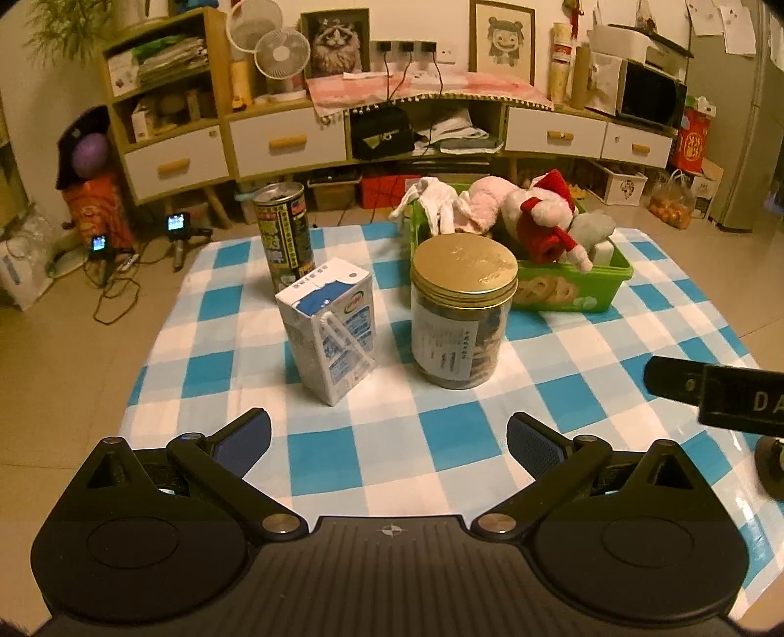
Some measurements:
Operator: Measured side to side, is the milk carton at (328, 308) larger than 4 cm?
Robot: yep
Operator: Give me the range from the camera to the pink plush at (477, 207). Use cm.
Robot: The camera sees the pink plush at (477, 207) at a depth of 35.6 cm.
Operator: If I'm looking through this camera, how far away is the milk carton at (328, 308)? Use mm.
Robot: From the viewpoint of this photo, the milk carton at (328, 308) is 246 mm away.
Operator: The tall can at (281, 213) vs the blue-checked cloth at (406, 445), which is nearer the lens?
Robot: Of the two, the tall can at (281, 213) and the blue-checked cloth at (406, 445), the one nearest the camera is the blue-checked cloth.
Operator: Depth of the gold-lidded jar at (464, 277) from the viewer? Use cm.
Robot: In camera coordinates, the gold-lidded jar at (464, 277) has a depth of 25.5 cm.
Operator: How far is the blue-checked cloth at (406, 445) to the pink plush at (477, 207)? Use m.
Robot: In the real scene, the blue-checked cloth at (406, 445) and the pink plush at (477, 207) are separated by 0.244 m, point to point.
